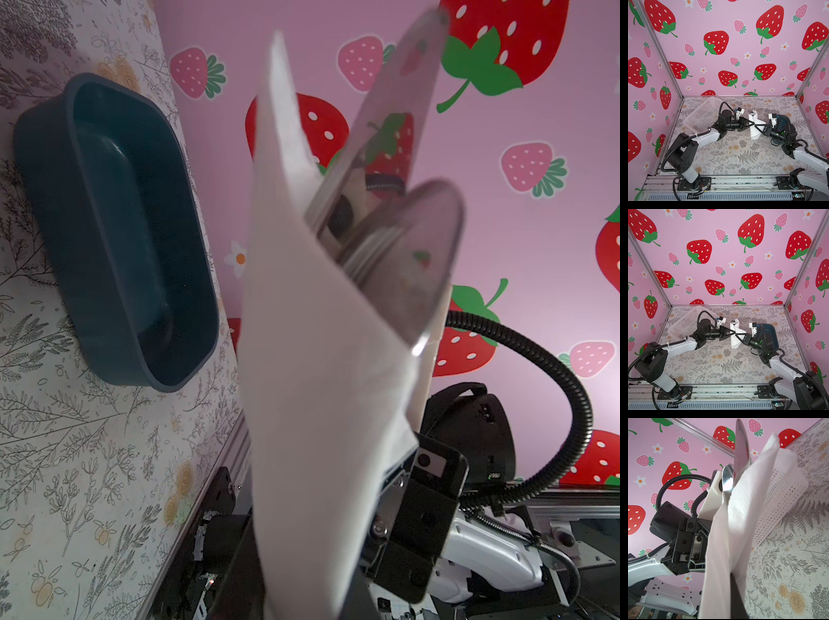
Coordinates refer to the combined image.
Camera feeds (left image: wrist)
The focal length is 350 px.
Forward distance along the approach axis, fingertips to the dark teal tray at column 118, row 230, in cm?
30.5 cm

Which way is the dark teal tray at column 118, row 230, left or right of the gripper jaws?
Left

